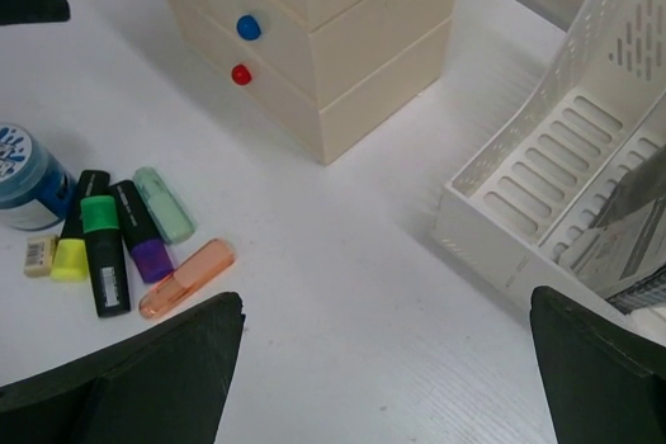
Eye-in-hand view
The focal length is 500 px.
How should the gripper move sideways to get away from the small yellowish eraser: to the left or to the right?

right

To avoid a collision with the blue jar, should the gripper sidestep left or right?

right

